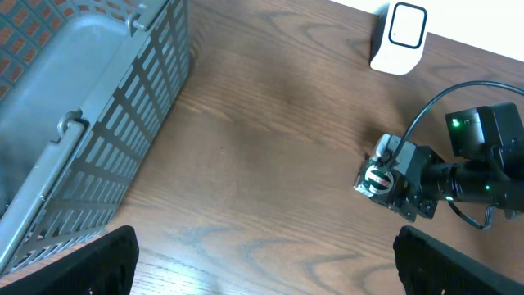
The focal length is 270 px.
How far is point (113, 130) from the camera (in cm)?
28.4
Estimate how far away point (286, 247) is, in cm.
46.3
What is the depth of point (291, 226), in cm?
47.3
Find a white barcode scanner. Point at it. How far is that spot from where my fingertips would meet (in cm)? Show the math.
Where the fingertips would meet: at (260, 241), depth ≈ 9.5 cm
White barcode scanner: at (399, 34), depth ≈ 52.7 cm
Forward = object depth - fingertip depth = 52.7 - 9.5 = 43.2 cm
Right of the fingertips ≈ 27.2 cm
Down from the fingertips ≈ -26.0 cm
Straight-line distance = sqrt(forward^2 + right^2 + down^2) = sqrt(43.2^2 + 27.2^2 + (-26.0)^2) = 57.3 cm
